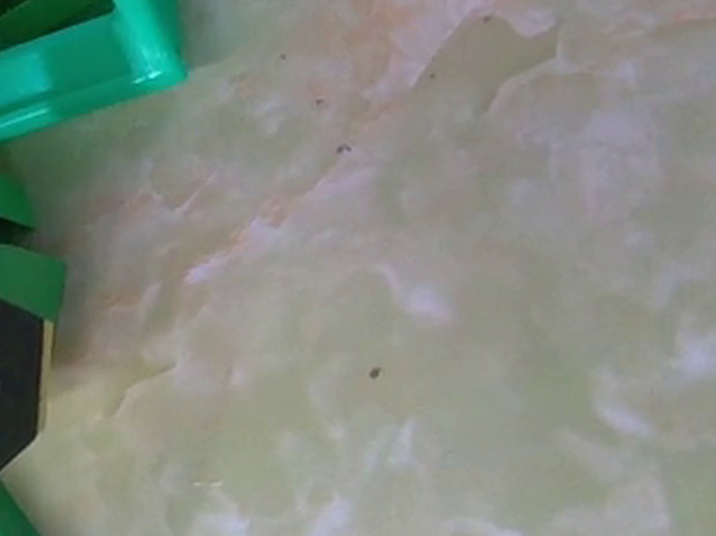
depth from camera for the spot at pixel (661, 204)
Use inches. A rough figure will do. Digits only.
10
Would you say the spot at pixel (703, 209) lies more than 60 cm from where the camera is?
nope
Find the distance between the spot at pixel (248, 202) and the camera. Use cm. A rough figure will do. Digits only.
30
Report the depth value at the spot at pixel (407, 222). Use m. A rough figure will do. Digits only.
0.28
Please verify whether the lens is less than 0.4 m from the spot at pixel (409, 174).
yep
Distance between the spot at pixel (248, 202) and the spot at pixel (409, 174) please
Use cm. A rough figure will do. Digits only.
6
